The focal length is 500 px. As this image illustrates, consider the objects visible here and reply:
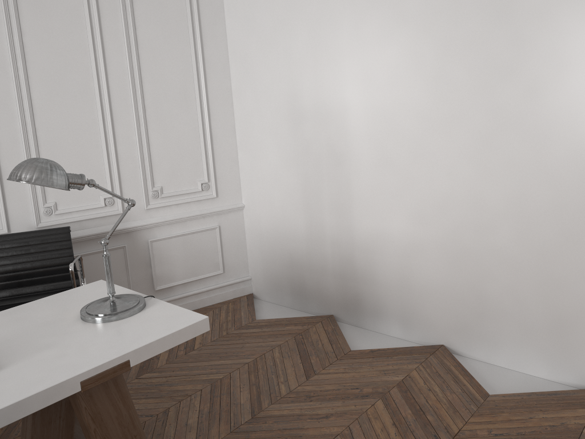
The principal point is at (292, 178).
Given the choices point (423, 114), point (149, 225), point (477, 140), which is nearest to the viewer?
point (477, 140)

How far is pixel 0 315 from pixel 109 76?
1960mm

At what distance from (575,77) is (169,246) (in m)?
2.99

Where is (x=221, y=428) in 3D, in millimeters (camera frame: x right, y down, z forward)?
(-357, 1254, 2534)

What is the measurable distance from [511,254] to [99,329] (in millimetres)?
2168

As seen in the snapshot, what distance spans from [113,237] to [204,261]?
762 millimetres

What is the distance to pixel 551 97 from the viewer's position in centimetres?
257

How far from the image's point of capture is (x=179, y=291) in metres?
4.07

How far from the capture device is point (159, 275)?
3962 mm

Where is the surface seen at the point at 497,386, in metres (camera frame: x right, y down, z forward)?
(1.13, 1.14, 2.78)

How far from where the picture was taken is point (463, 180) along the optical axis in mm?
2956

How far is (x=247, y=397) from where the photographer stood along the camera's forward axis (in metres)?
2.79

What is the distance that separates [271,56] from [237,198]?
1221 mm

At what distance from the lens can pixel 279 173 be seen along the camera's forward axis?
156 inches

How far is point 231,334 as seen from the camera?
3.62 metres

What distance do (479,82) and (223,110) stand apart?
210cm

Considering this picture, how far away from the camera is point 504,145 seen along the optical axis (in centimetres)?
277

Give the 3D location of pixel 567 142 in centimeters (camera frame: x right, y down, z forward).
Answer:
(139, -18, 256)

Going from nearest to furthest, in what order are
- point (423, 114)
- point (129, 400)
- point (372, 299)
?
point (129, 400), point (423, 114), point (372, 299)

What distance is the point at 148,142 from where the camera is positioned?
3848mm

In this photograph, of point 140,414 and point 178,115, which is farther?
point 178,115

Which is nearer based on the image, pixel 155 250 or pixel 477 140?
pixel 477 140

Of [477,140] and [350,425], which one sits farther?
[477,140]
